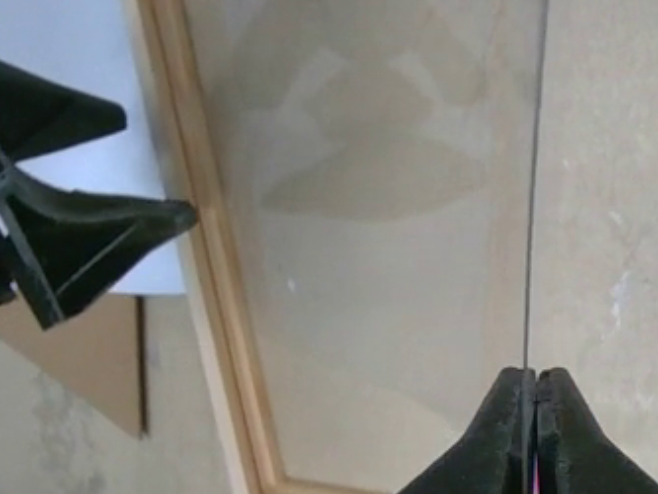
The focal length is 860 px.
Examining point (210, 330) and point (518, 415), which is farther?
point (210, 330)

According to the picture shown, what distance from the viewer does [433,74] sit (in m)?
0.35

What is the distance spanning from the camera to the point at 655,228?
0.28 metres

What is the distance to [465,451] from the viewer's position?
102 millimetres

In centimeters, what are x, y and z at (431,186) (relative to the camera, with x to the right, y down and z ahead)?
(4.3, -2.5, 36.2)

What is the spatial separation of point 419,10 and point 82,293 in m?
0.20

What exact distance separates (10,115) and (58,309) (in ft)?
0.32

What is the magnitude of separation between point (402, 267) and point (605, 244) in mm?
106

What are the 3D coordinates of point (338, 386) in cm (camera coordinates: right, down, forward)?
(0.6, 6.9, 43.2)

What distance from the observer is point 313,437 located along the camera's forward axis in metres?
0.46

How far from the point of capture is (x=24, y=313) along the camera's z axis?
0.68 meters

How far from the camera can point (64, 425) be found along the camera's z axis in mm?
674

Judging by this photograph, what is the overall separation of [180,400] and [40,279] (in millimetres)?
177

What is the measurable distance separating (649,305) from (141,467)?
40.8 centimetres

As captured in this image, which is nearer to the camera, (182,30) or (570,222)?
(570,222)

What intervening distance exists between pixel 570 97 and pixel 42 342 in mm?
472

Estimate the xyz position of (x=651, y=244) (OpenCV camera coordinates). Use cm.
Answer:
(11.2, -0.2, 28.7)

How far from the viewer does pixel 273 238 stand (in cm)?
44.7

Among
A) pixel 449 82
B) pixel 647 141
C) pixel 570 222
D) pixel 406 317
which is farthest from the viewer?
pixel 406 317

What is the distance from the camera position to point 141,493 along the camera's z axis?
0.61 meters

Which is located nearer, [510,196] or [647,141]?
[647,141]

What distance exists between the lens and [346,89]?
38.8 cm

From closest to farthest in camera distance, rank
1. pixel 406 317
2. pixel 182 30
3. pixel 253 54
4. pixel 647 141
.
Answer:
1. pixel 647 141
2. pixel 406 317
3. pixel 253 54
4. pixel 182 30
